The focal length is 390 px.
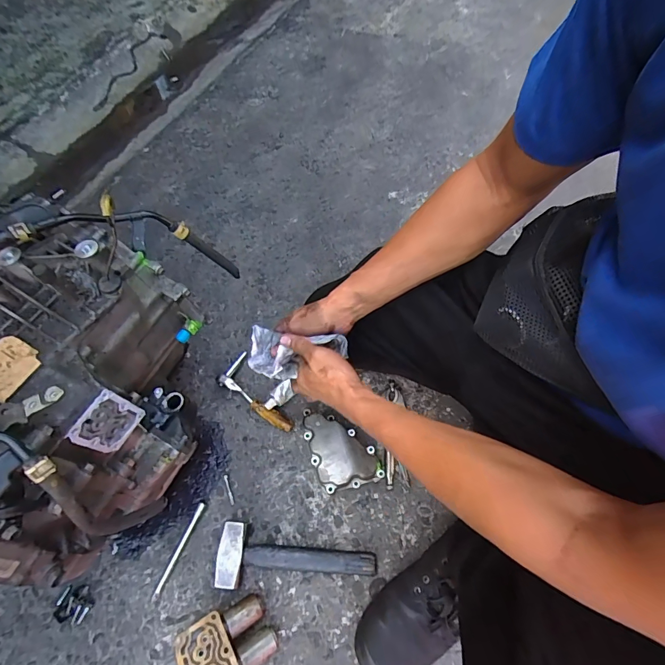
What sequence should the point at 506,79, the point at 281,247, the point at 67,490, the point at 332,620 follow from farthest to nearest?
the point at 506,79 → the point at 281,247 → the point at 332,620 → the point at 67,490

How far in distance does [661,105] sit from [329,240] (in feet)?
2.391

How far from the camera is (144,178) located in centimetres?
101.1

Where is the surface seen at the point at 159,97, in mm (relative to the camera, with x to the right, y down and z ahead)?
(-554, -749, 1236)

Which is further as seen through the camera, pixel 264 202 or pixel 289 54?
pixel 289 54

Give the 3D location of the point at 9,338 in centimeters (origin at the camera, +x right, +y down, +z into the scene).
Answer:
(-36.7, 0.6, 44.1)

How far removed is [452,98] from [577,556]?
1.209 metres

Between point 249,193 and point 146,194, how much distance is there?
0.269 m

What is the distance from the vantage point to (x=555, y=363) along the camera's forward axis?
0.359 m

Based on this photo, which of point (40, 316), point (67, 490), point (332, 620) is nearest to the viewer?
point (67, 490)

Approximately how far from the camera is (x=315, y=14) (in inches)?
51.90

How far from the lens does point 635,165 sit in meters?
0.235

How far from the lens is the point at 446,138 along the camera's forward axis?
103.7 centimetres

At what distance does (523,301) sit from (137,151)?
1.126m

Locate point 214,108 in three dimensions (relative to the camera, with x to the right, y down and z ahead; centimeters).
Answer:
(-33.6, -64.0, 110.6)

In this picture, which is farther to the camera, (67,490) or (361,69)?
(361,69)

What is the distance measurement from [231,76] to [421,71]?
1.915ft

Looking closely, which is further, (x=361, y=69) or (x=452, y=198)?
(x=361, y=69)

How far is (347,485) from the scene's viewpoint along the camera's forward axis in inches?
26.02

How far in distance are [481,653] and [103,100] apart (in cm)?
157.8

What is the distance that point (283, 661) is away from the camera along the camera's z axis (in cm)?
57.0

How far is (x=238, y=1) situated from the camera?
4.731 feet

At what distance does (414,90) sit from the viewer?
1139 millimetres
